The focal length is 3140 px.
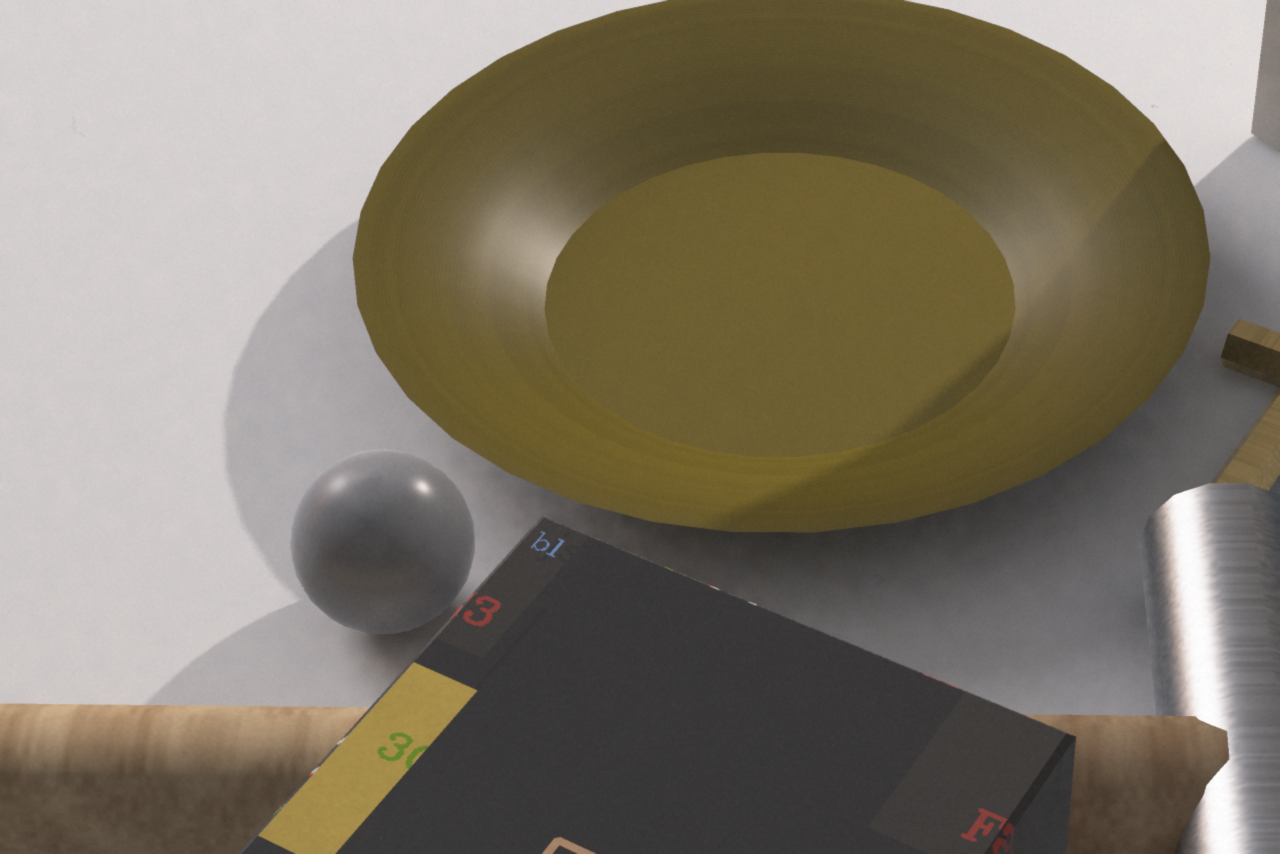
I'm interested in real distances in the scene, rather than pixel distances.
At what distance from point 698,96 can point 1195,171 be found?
9.7cm

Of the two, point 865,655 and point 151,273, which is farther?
point 151,273

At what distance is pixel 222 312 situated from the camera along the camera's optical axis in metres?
0.586

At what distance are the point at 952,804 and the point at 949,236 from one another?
281 mm

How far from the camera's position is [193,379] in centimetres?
57.2

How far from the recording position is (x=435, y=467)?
1.694ft

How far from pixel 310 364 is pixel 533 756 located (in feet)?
0.846

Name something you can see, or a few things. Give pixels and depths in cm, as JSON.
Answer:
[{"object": "plate", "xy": [781, 262], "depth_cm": 58.4}]

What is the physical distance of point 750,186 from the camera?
601 mm

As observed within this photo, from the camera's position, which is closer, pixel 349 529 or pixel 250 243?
pixel 349 529

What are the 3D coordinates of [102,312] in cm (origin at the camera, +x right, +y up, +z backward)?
(-10.0, 2.1, -58.7)

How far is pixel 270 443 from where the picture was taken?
559 millimetres

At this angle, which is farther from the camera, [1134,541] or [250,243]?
[250,243]

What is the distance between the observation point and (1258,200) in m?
0.599

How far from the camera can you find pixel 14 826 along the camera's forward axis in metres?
0.473

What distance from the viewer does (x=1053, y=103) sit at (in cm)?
59.8

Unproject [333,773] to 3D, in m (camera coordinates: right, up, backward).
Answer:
(-0.032, -0.036, -0.324)

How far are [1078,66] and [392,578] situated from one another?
0.600 ft
